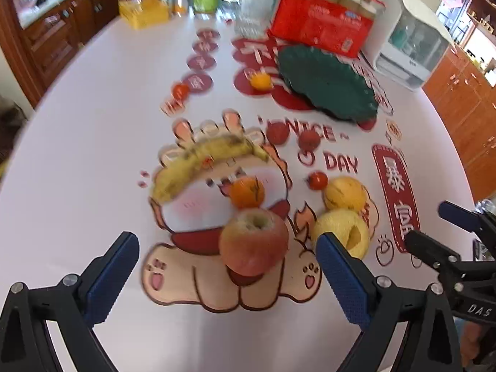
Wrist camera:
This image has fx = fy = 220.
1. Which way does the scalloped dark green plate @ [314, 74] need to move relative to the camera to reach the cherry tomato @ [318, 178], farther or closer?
closer
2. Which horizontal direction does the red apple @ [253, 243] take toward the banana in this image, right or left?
left
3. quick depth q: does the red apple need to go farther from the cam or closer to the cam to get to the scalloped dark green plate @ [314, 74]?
farther
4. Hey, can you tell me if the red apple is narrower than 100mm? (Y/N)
Y
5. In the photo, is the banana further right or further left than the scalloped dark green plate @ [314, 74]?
left
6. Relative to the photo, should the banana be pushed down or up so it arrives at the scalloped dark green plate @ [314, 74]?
up
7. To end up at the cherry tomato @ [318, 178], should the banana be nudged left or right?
right
